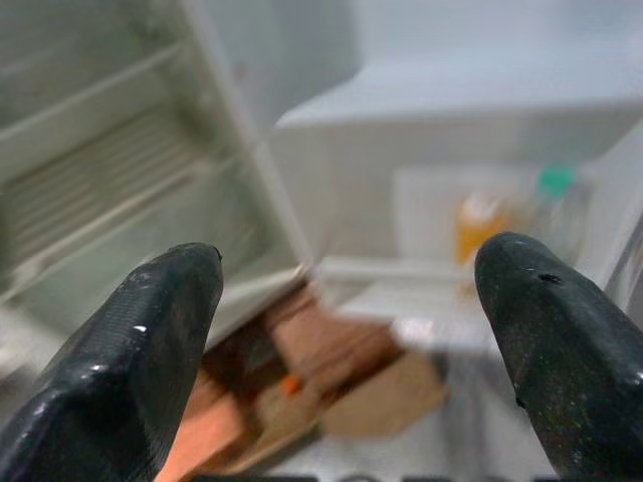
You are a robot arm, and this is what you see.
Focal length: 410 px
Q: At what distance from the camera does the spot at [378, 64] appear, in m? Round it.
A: Its depth is about 0.36 meters.
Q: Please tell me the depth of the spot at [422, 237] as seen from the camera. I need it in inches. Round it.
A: It's 21 inches away.
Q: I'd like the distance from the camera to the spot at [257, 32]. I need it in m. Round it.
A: Roughly 0.34 meters from the viewpoint.
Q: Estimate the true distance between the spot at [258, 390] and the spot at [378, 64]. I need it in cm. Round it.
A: approx 72 centimeters
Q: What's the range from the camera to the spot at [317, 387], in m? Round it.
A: Its depth is about 0.74 meters.
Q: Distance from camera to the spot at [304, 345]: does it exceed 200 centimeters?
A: No
